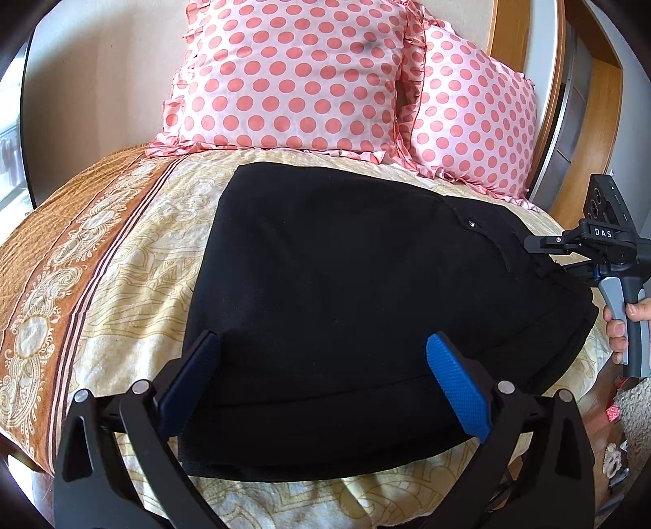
Between the cream patterned bedspread @ (142, 252) and the black pants @ (346, 293), which is at greater depth?

the cream patterned bedspread

Need the farther of the point at (469, 422) and the point at (401, 59) from the camera.

the point at (401, 59)

Okay, the point at (408, 407) versus the point at (340, 336): which one's closer to the camera?

the point at (408, 407)

